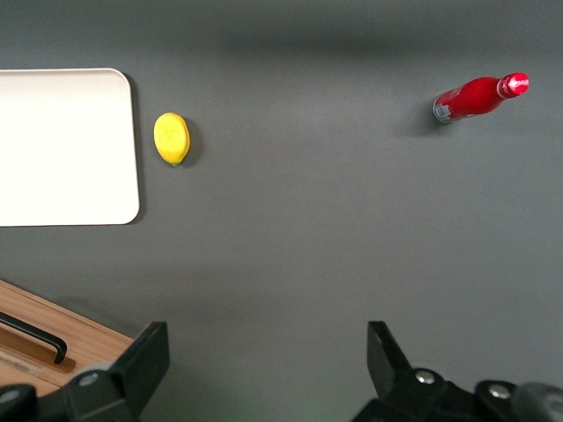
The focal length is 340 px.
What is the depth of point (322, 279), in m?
0.639
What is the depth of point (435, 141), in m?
0.610
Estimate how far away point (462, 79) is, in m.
0.596
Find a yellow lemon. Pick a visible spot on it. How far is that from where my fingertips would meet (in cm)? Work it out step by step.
Where the fingertips would meet: at (264, 327), depth: about 15.5 cm
Yellow lemon: at (171, 127), depth: about 56.0 cm
Forward = object depth - fingertip depth = 56.0 - 15.5 = 40.5 cm
Right of the fingertips: about -18.0 cm
Down from the fingertips: about -19.2 cm
Distance = sqrt(forward^2 + right^2 + down^2) = sqrt(40.5^2 + (-18.0)^2 + (-19.2)^2) = 48.3 cm
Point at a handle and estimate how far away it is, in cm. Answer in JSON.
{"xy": [10, 321], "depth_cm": 51.5}
